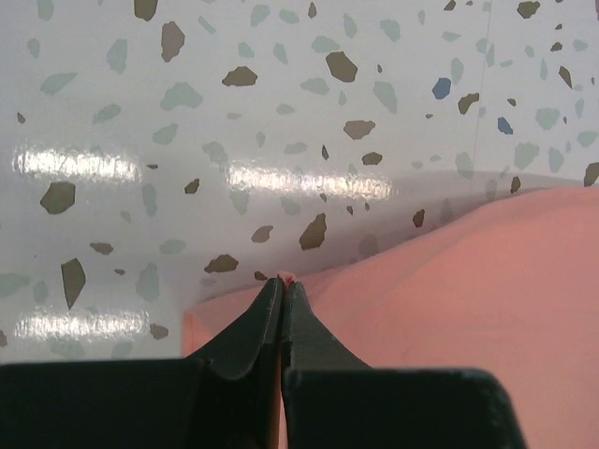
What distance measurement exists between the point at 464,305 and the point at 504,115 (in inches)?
5.40

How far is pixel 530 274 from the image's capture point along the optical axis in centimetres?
27.1

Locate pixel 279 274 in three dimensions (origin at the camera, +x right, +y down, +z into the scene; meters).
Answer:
(-0.015, 0.027, 0.213)

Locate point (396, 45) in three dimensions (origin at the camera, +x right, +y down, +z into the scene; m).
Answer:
(0.057, -0.114, 0.227)

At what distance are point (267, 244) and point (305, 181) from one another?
45 millimetres

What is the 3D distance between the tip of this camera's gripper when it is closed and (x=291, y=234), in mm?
77

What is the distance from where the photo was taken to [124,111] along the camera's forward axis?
0.191 m

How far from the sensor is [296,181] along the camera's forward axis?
220 mm

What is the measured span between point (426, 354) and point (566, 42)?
0.811 feet

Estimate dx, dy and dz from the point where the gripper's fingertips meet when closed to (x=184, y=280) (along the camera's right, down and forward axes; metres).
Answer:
(-0.061, 0.006, 0.060)

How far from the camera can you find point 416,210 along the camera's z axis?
24.3 centimetres

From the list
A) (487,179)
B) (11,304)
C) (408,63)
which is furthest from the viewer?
(487,179)

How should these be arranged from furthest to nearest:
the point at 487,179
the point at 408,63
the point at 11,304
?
the point at 487,179 → the point at 408,63 → the point at 11,304

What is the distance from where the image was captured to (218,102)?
0.203 m

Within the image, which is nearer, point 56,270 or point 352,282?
point 56,270

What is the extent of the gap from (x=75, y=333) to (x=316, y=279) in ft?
0.455

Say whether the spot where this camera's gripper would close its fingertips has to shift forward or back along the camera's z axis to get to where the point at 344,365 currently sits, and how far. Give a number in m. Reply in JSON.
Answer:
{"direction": "back", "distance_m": 0.114}

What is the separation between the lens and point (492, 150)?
25.4 cm

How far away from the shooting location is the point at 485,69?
0.246 meters

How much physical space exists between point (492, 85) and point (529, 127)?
0.141 ft

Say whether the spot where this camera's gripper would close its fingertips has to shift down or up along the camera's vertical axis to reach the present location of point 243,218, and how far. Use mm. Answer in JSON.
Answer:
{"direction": "up", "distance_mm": 30}

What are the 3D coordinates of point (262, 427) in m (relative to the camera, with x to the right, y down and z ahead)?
(-0.008, 0.036, 0.065)

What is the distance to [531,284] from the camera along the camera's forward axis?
0.273m

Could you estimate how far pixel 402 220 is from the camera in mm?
241

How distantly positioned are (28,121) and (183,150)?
7.5cm

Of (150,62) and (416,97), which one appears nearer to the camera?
(150,62)

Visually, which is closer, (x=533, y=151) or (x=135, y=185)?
(x=135, y=185)
